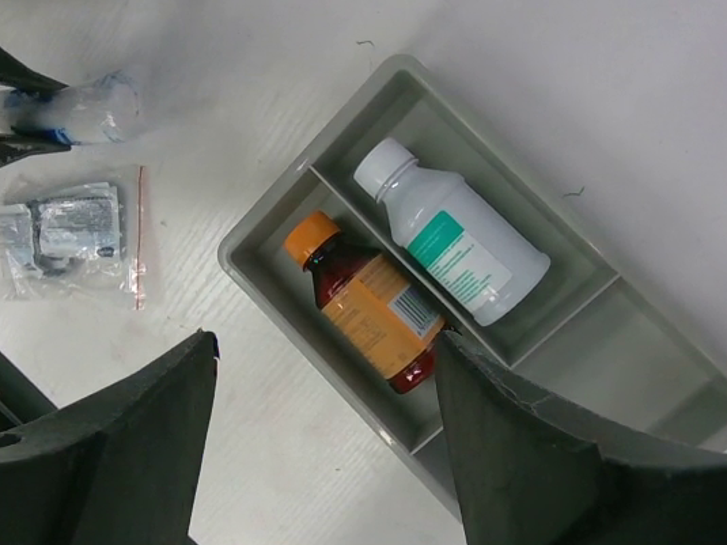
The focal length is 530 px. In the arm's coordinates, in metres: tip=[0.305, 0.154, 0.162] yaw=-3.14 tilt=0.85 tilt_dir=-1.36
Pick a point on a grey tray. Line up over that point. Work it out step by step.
Grey tray: pixel (586, 337)
Where the gripper would land: (379, 303)
Gap right in the image ≈ 0.102 m
Gap up in the image ≈ -0.019 m
Image right, in the arm's axes = (cos(yaw), sin(yaw)) = (cos(-3.14), sin(-3.14)) = (-1.000, -0.002)
Image up, in the arm's axes = (-sin(yaw), cos(yaw)) = (0.002, -1.000)
Move = gap right · image right + gap up · image up = 0.102 · (-1.000, -0.002) + (-0.019) · (0.002, -1.000) = (-0.102, 0.019) m
Target = tip + move = (0.305, 0.154) + (-0.102, 0.019) = (0.203, 0.173) m
Length of the move = √((-0.102)² + 0.019²) = 0.104 m
Lined up already (within 0.02 m)? 0.104 ≥ 0.02, so no
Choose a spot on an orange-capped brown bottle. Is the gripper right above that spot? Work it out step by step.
Orange-capped brown bottle: pixel (363, 294)
Where the gripper would land: (379, 303)
Gap right in the image ≈ -0.008 m
Gap up in the image ≈ 0.005 m
Image right, in the arm's axes = (cos(yaw), sin(yaw)) = (cos(-3.14), sin(-3.14)) = (-1.000, -0.002)
Image up, in the arm's axes = (-sin(yaw), cos(yaw)) = (0.002, -1.000)
Move = gap right · image right + gap up · image up = -0.008 · (-1.000, -0.002) + 0.005 · (0.002, -1.000) = (0.008, -0.005) m
Target = tip + move = (0.305, 0.154) + (0.008, -0.005) = (0.313, 0.149) m
Length of the move = √(0.008² + (-0.005)²) = 0.009 m
Lined up (within 0.02 m)? 0.009 < 0.02, so yes
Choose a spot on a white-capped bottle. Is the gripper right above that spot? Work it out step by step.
White-capped bottle: pixel (465, 245)
Where the gripper would land: (379, 303)
Gap right in the image ≈ 0.039 m
Gap up in the image ≈ 0.028 m
Image right, in the arm's axes = (cos(yaw), sin(yaw)) = (cos(-3.14), sin(-3.14)) = (-1.000, -0.002)
Image up, in the arm's axes = (-sin(yaw), cos(yaw)) = (0.002, -1.000)
Move = gap right · image right + gap up · image up = 0.039 · (-1.000, -0.002) + 0.028 · (0.002, -1.000) = (-0.039, -0.028) m
Target = tip + move = (0.305, 0.154) + (-0.039, -0.028) = (0.266, 0.126) m
Length of the move = √((-0.039)² + (-0.028)²) = 0.048 m
Lined up (within 0.02 m)? 0.048 ≥ 0.02, so no
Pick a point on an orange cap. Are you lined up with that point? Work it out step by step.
Orange cap: pixel (318, 229)
Where the gripper would land: (379, 303)
Gap right in the image ≈ -0.033 m
Gap up in the image ≈ 0.037 m
Image right, in the arm's axes = (cos(yaw), sin(yaw)) = (cos(-3.14), sin(-3.14)) = (-1.000, -0.002)
Image up, in the arm's axes = (-sin(yaw), cos(yaw)) = (0.002, -1.000)
Move = gap right · image right + gap up · image up = -0.033 · (-1.000, -0.002) + 0.037 · (0.002, -1.000) = (0.033, -0.037) m
Target = tip + move = (0.305, 0.154) + (0.033, -0.037) = (0.338, 0.117) m
Length of the move = √(0.033² + (-0.037)²) = 0.050 m
Lined up (within 0.02 m)? 0.050 ≥ 0.02, so no
